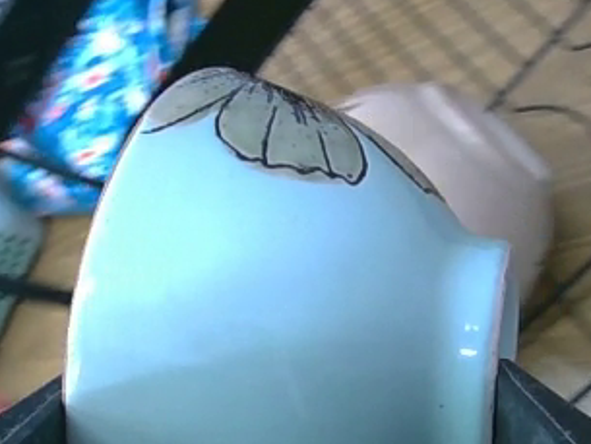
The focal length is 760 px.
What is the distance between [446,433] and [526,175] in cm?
16.2

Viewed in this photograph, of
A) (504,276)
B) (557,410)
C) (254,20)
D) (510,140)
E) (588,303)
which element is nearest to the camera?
(557,410)

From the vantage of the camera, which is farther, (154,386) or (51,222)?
(51,222)

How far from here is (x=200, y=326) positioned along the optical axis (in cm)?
11.5

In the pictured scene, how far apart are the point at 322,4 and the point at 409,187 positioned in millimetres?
344

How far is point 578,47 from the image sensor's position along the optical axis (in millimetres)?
352

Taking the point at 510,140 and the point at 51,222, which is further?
the point at 51,222

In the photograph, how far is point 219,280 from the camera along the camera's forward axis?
117mm

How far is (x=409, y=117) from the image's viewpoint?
0.877 feet

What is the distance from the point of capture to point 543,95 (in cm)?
35.7

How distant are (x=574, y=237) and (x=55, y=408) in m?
0.26

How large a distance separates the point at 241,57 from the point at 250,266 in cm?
35.7

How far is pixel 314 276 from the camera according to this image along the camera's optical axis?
0.396 feet

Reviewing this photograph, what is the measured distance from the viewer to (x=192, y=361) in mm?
114

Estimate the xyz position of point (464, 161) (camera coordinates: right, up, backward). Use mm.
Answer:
(57, 20, -258)

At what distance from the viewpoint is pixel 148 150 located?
13.0cm

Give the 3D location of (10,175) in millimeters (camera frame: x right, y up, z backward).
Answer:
(-215, 34, -588)

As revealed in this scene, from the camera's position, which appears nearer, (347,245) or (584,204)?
(347,245)

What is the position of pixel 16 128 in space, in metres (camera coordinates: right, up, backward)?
(-0.066, 0.022, -0.186)

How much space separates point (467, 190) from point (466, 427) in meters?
0.14

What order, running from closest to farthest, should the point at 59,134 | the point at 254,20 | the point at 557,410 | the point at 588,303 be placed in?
the point at 557,410 < the point at 588,303 < the point at 254,20 < the point at 59,134

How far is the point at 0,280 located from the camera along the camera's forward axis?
288 mm

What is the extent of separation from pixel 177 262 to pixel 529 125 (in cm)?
27.7
